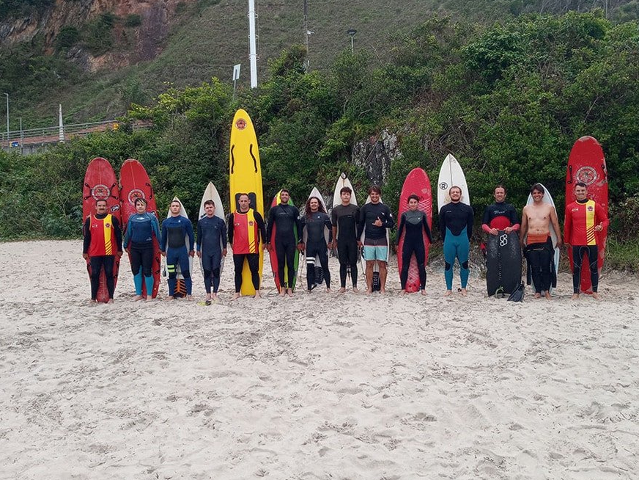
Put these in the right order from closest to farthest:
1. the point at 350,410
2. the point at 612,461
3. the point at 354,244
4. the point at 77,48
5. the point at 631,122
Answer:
the point at 612,461, the point at 350,410, the point at 354,244, the point at 631,122, the point at 77,48

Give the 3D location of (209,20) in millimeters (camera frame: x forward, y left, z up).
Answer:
(39234, 7394, 14778)

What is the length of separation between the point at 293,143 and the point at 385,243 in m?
7.02

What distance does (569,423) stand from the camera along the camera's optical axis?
11.6 ft

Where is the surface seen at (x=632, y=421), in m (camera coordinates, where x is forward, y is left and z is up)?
(3.53, -1.93, -1.11)

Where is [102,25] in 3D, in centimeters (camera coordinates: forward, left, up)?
(4029, 1497, 1478)

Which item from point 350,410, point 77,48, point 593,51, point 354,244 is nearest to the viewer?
point 350,410

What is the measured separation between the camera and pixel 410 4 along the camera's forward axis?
35.7 meters

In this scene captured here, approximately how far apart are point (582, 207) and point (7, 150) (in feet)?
76.9

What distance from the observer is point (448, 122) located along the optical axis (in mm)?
11466

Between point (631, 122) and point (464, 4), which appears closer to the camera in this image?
point (631, 122)

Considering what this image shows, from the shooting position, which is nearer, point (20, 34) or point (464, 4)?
point (464, 4)

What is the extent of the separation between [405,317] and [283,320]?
1247 millimetres

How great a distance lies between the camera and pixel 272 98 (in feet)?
51.4

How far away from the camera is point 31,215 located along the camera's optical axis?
17.4 m

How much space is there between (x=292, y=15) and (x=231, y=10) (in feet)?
15.5

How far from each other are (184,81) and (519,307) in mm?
30329

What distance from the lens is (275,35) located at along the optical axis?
116 ft

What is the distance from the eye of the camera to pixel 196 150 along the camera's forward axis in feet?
52.7

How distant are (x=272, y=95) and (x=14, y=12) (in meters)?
33.8

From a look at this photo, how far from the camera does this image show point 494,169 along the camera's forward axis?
9937 mm

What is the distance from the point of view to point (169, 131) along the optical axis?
17255mm

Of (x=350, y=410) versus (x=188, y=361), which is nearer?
(x=350, y=410)
